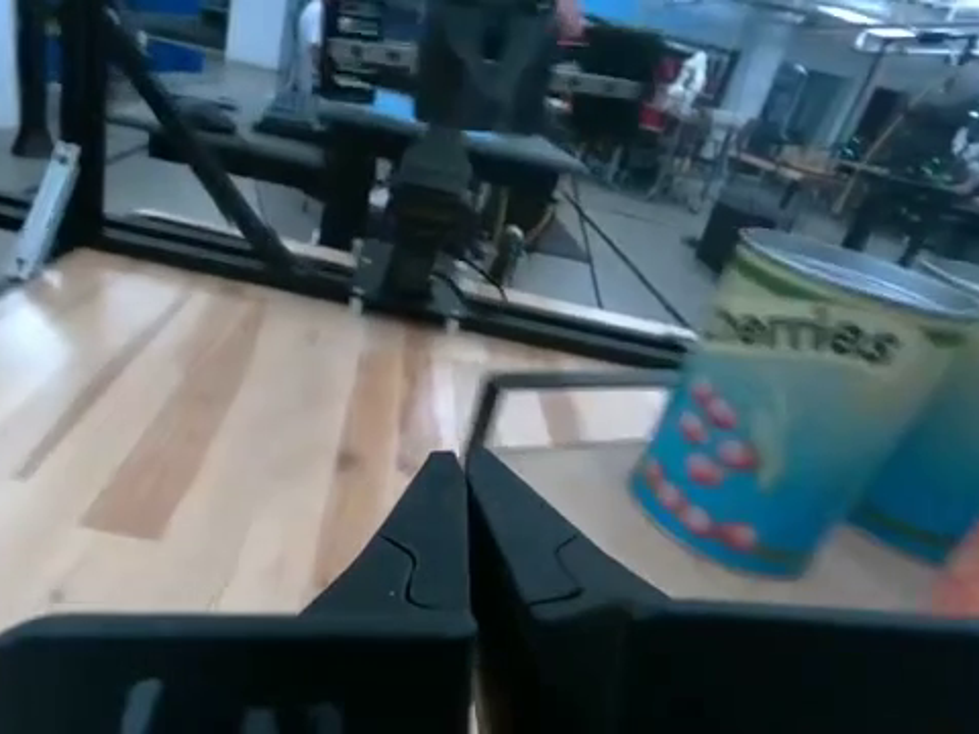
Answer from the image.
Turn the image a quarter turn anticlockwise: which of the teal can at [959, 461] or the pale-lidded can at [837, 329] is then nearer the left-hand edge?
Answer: the pale-lidded can
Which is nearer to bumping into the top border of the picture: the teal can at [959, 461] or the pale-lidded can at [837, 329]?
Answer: the pale-lidded can
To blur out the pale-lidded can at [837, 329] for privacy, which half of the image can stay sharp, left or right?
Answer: left
